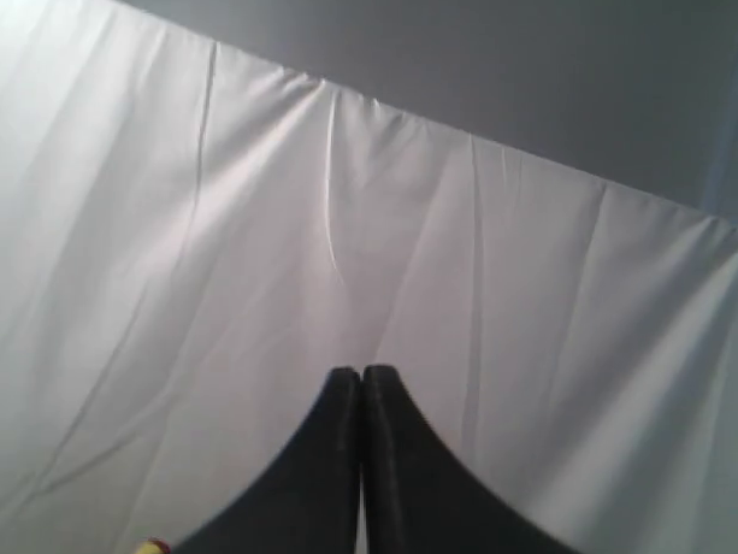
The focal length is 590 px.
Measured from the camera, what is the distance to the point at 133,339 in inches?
36.12

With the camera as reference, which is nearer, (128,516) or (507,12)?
(128,516)

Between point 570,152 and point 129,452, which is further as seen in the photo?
point 570,152

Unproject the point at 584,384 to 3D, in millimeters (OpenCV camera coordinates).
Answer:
(320, 159, 899)

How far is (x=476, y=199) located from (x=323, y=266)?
27.2 centimetres

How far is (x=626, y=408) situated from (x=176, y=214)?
758 mm

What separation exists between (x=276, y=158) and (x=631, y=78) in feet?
2.093

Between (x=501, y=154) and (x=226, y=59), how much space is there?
1.662ft

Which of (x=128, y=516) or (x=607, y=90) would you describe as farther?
(x=607, y=90)

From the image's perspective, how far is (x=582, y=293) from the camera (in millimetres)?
924

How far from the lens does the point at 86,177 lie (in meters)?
0.992

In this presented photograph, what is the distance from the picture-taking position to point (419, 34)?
1100 millimetres

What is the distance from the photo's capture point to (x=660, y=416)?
0.876 metres

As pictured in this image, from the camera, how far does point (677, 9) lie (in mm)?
1055

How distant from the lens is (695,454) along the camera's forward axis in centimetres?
86.7

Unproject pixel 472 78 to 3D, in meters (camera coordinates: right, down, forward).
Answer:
(0.189, -0.362, 1.074)

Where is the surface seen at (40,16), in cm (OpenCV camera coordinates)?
(-61.3, -48.6, 108.8)

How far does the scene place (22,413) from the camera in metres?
0.903

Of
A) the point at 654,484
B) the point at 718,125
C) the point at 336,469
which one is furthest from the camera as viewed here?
the point at 718,125

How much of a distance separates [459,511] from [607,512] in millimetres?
901

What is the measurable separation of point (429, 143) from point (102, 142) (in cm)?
55.7

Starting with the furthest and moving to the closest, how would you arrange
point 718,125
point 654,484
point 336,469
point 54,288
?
point 718,125 → point 54,288 → point 654,484 → point 336,469

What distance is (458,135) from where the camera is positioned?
0.989 m
